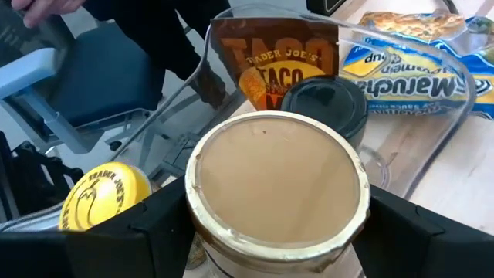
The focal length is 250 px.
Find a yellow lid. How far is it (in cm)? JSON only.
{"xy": [112, 188], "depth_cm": 12.8}
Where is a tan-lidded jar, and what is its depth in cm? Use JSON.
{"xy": [276, 182], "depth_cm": 8.1}
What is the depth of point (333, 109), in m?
0.126
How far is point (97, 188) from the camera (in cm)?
13.0
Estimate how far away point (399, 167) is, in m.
0.206
